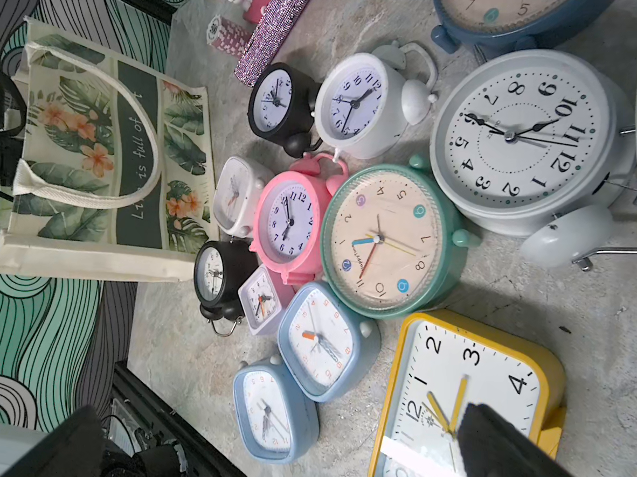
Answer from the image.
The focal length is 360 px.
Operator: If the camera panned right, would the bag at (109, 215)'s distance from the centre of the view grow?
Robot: yes
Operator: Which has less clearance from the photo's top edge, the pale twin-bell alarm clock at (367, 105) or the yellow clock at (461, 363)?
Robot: the pale twin-bell alarm clock
